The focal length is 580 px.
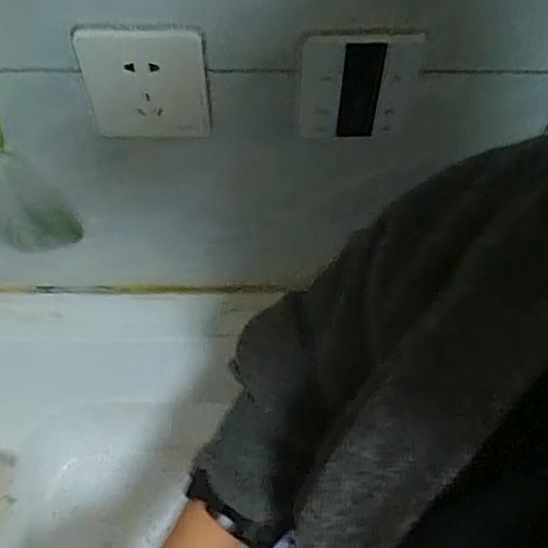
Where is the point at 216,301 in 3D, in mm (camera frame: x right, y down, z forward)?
(-67, 32, 668)

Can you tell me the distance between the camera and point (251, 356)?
1.383 feet

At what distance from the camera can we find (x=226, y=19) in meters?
0.373

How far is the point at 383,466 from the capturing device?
271 mm

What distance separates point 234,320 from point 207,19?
0.365 m

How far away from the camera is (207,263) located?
25.43 inches

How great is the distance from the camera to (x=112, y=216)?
22.45 inches

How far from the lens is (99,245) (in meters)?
0.611

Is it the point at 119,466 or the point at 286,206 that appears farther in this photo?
the point at 119,466

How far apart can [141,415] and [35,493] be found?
0.144 meters

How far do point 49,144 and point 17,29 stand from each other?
107 millimetres

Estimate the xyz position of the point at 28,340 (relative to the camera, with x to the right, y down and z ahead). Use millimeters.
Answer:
(-280, 76, 659)

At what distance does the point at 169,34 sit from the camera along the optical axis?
0.383 m

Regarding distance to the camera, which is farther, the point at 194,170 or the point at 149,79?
the point at 194,170

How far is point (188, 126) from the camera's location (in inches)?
17.86

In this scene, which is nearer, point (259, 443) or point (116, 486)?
point (259, 443)

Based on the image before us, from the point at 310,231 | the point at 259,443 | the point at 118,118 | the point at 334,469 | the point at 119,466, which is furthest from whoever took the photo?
the point at 119,466

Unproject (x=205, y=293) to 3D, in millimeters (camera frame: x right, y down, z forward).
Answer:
(-80, 23, 673)

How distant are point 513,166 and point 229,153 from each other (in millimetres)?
260

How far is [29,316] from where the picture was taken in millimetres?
666

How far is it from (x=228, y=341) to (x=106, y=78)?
1.097 feet

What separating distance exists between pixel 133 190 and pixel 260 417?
254 millimetres

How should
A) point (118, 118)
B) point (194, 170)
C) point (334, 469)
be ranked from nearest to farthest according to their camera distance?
point (334, 469)
point (118, 118)
point (194, 170)
